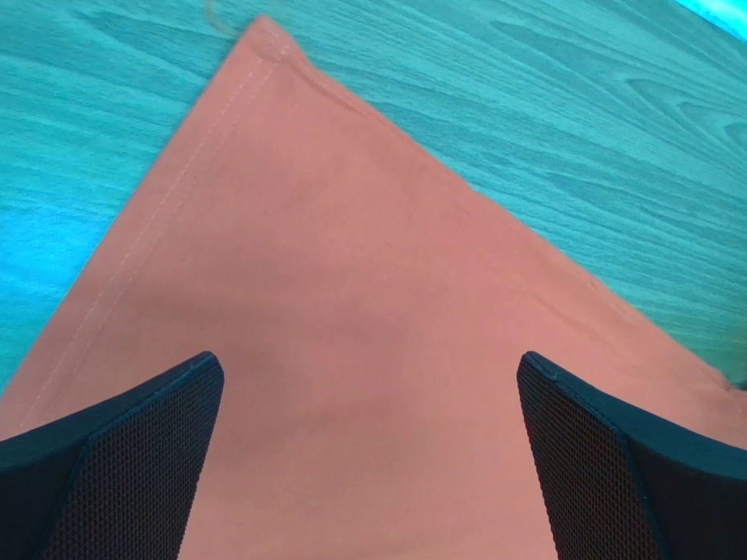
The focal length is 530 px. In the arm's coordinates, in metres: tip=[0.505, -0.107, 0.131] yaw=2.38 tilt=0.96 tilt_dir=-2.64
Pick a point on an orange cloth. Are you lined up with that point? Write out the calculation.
Orange cloth: pixel (305, 254)
Where the gripper would land, going straight down: (287, 346)
Gap right in the picture ≈ 0.008 m
Gap up in the picture ≈ 0.044 m
Picture right, in the arm's axes = (cos(yaw), sin(yaw)) = (cos(2.38), sin(2.38)) = (-0.724, 0.690)
Picture up, in the arm's axes = (-sin(yaw), cos(yaw)) = (-0.690, -0.724)
Move = gap right × picture right + gap up × picture up = 0.008 × (-0.724, 0.690) + 0.044 × (-0.690, -0.724) = (-0.036, -0.026) m
New position = tip + move = (0.505, -0.107) + (-0.036, -0.026) = (0.469, -0.133) m
Distance to move = √((-0.036)² + (-0.026)²) = 0.044 m
Lined up (within 0.02 m)? 0.044 ≥ 0.02, so no
